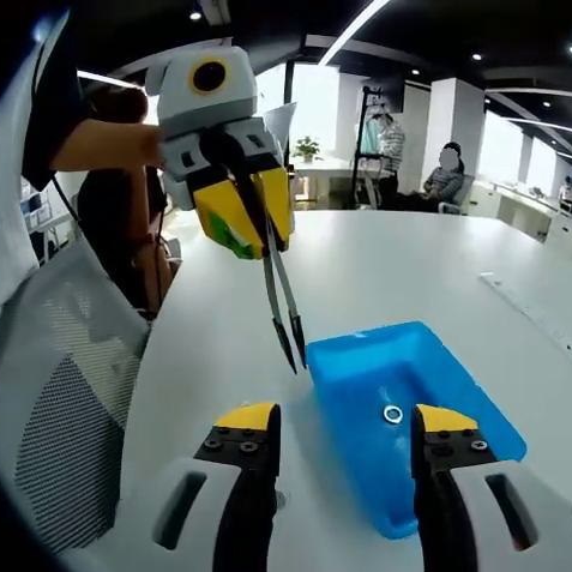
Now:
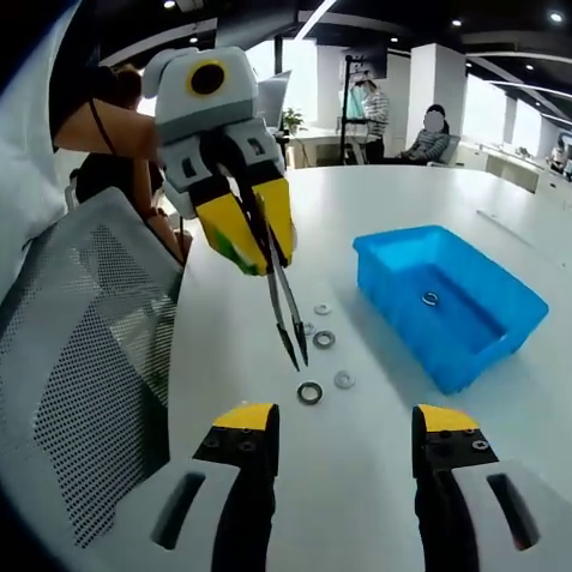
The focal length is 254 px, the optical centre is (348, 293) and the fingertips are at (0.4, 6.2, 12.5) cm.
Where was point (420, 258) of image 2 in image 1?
[393, 357]
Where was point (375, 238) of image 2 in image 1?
[334, 343]
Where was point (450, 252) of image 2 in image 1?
[428, 355]
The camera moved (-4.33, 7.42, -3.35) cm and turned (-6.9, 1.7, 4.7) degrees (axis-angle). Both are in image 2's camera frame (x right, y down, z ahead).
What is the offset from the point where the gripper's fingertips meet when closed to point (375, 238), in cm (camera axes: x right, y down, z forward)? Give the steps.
In image 1: (334, 343)
Lens distortion: small
Corrected for the turn = (334, 343) rotated by (6.9, -1.7, -4.7) degrees = (330, 313)
Parallax in y = 313 - 238 = 75 px
Pixels from centre = 313 - 293 = 20 px
Depth = (focal length * move down - pixels from centre * move ahead) / parallax = (254 * 7.42 - 20 * (-3.35)) / 75 = (1884.68 - (-67)) / 75 = 1951.68 / 75 = 26.0 cm
Right of the camera: about 2.8 cm
Down from the camera: about -5.8 cm
Offset = (right, down, depth) - fingertips = (2.8, -5.8, 26.0) - (0.4, 6.2, 12.5) = (2.4, -12.0, 13.5) cm
Would closing now pinch that exact spot? no
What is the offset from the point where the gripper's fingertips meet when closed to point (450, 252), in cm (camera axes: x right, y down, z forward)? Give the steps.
In image 1: (428, 355)
Lens distortion: too large to triangulate
Depth by eye: about 27.5 cm
Right of the camera: about 11.7 cm
Down from the camera: about -4.8 cm
Offset = (right, down, depth) - fingertips = (11.7, -4.8, 27.5) - (0.4, 6.2, 12.5) = (11.3, -11.0, 15.0) cm
Would closing now pinch that exact spot? no
